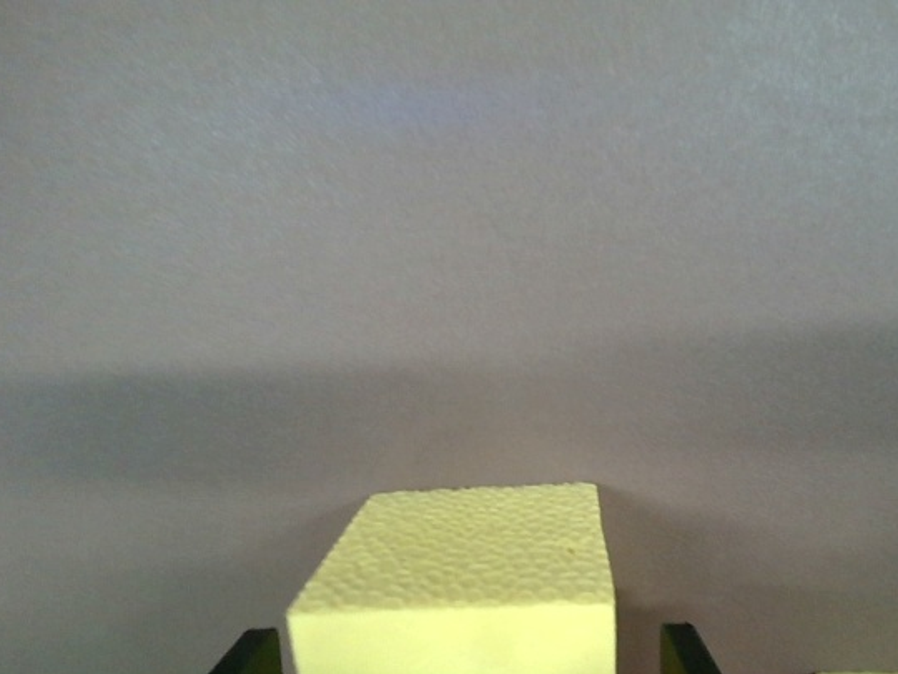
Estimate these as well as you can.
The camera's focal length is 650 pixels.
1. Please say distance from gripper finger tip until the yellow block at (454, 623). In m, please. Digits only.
0.054
